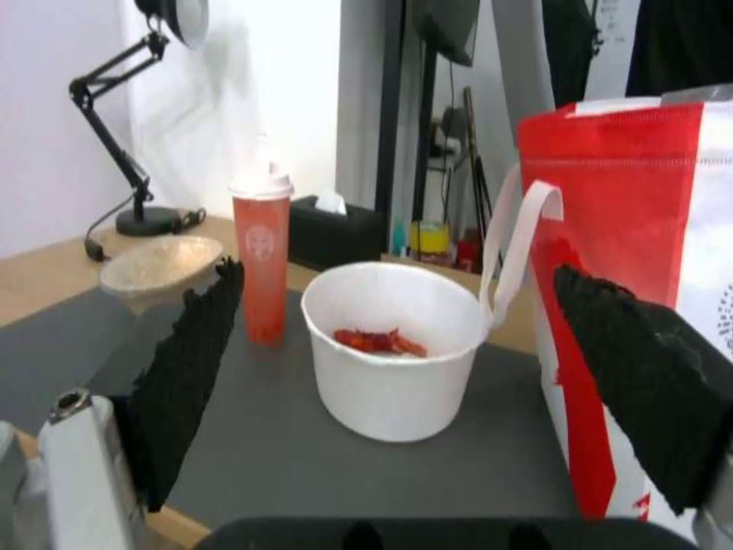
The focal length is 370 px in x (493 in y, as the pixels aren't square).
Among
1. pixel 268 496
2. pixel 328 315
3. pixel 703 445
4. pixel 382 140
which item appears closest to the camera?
pixel 703 445

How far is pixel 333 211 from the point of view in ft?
2.651

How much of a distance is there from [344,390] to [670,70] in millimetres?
1120

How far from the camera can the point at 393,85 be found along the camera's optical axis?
94.6 centimetres

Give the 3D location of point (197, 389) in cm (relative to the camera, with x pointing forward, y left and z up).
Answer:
(9.2, 4.2, -2.1)

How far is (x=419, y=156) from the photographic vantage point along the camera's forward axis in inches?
59.11

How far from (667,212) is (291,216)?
2.225 ft

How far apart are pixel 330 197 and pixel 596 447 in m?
0.663

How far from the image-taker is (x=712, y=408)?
7.2cm

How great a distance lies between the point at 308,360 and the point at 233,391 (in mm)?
109

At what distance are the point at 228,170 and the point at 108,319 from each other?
0.560 m

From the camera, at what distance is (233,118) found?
1022 mm

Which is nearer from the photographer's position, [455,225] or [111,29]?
[111,29]

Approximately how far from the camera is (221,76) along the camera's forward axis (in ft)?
3.310

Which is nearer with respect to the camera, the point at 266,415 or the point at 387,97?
the point at 266,415

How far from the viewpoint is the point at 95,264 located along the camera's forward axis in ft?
2.440

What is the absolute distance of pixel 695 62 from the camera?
0.931 m

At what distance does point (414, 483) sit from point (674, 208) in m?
0.284

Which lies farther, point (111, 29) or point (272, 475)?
point (111, 29)

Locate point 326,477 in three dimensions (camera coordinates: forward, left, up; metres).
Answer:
(0.376, 0.041, -0.154)

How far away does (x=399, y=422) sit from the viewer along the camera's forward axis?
40.7cm

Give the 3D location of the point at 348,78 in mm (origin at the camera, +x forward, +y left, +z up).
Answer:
(941, 48, 376)

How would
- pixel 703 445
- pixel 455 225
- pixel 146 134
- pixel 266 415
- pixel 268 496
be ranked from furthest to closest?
pixel 455 225, pixel 146 134, pixel 266 415, pixel 268 496, pixel 703 445
